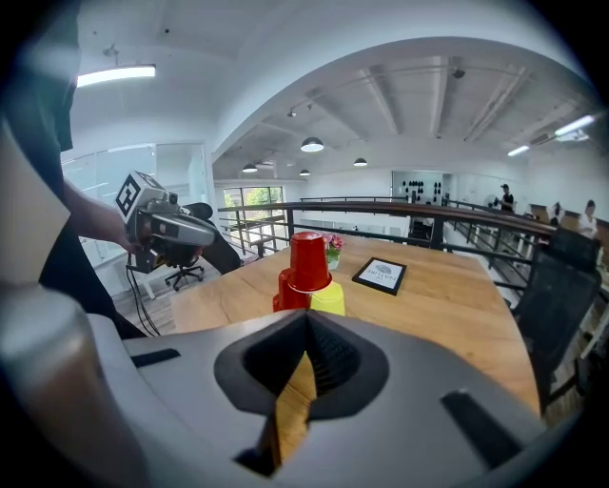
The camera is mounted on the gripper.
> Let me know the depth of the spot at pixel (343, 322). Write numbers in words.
Nine centimetres.
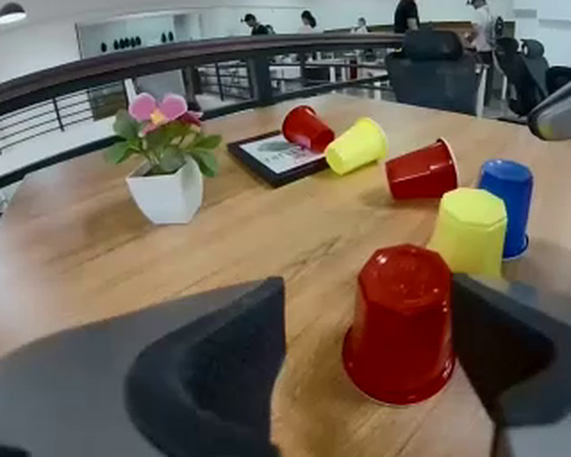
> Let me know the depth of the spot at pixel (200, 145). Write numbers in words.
Twenty-nine centimetres.
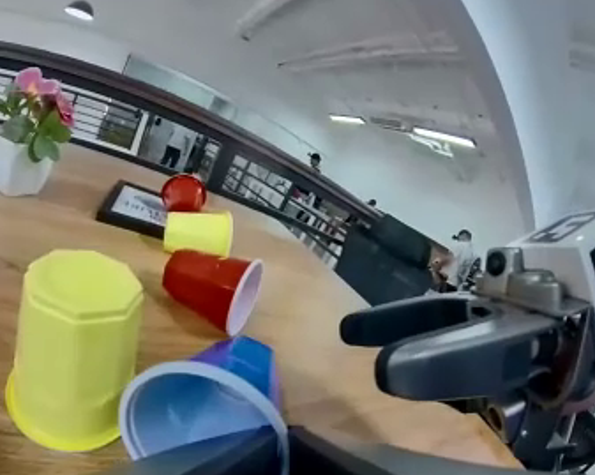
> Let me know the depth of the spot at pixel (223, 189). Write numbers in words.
Ninety-eight centimetres.
